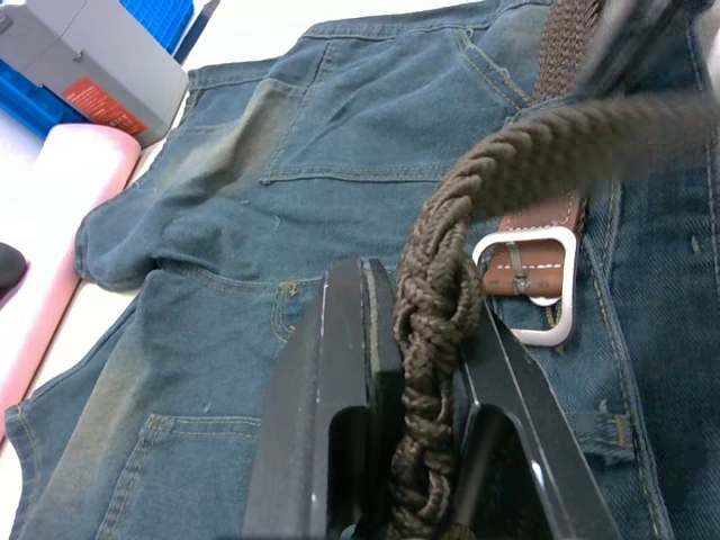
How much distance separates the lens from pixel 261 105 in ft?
1.18

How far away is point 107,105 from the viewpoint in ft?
1.55

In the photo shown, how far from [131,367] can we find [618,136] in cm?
29.9

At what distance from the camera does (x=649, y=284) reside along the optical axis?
149 mm

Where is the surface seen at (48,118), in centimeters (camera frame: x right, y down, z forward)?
(-34.7, -16.7, 49.5)

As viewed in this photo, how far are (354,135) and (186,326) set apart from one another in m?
0.16

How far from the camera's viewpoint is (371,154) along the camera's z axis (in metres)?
0.27

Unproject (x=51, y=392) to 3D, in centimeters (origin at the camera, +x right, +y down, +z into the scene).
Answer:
(-22.5, 9.1, 32.3)

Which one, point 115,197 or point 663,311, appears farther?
point 115,197

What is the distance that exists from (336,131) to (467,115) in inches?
3.85

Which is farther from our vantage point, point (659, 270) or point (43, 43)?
point (43, 43)

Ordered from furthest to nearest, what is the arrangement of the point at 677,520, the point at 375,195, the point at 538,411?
the point at 375,195
the point at 677,520
the point at 538,411

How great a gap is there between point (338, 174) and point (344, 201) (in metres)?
0.03

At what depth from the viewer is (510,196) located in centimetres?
7.8

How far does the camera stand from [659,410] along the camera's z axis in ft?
0.43

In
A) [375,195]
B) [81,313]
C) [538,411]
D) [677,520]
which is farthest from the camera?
[81,313]

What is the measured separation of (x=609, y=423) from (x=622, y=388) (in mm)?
12

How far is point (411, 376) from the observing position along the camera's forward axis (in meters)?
0.06

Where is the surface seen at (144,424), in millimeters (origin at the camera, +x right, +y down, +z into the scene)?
(-124, 91, 257)

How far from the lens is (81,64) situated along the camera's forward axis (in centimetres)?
44.0

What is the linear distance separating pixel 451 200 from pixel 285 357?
35 millimetres

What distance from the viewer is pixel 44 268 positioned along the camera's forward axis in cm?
41.0
